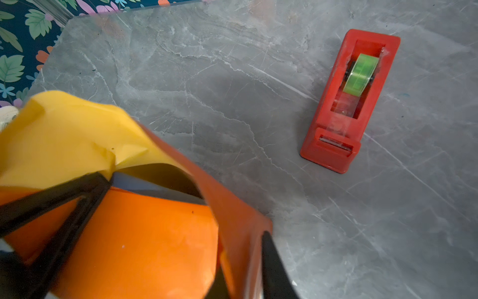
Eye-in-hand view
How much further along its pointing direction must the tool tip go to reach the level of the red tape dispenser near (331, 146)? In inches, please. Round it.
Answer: 4in
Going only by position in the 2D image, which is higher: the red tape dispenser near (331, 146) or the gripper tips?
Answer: the red tape dispenser near (331, 146)
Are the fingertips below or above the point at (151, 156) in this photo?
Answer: below
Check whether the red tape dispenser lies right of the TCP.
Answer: yes
